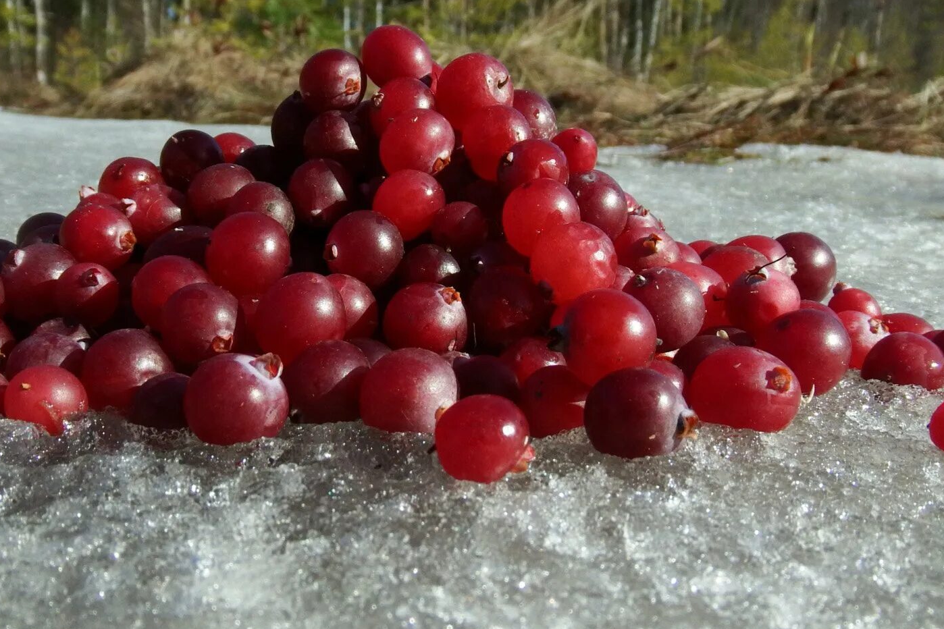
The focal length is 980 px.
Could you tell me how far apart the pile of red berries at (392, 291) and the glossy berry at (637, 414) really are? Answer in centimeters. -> 4.6
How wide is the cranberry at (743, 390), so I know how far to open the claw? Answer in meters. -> 0.010
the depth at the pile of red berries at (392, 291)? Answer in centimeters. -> 14.1
